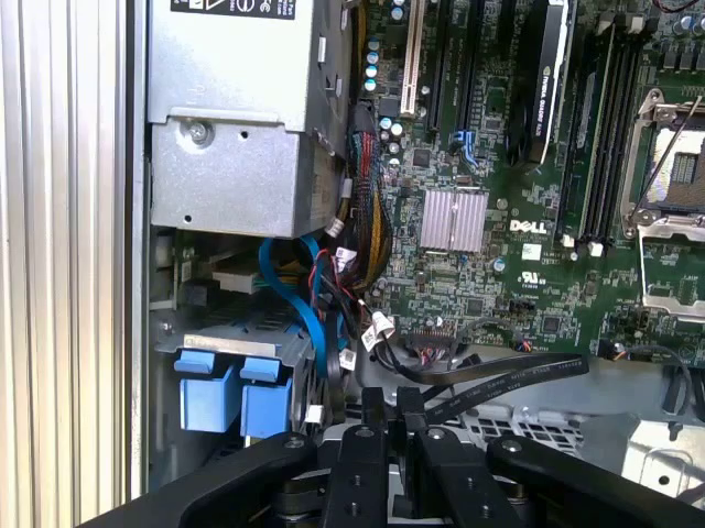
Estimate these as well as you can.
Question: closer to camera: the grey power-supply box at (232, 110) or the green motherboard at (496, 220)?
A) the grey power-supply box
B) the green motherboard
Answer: A

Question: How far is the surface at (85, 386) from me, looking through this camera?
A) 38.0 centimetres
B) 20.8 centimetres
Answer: A

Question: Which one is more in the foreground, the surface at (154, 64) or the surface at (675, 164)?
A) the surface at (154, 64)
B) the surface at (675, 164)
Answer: A

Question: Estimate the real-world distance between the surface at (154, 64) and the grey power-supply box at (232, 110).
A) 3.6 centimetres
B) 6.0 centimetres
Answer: A

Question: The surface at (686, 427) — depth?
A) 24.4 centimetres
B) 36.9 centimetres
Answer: A

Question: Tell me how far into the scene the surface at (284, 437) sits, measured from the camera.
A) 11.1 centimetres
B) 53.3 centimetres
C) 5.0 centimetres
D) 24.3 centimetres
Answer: A

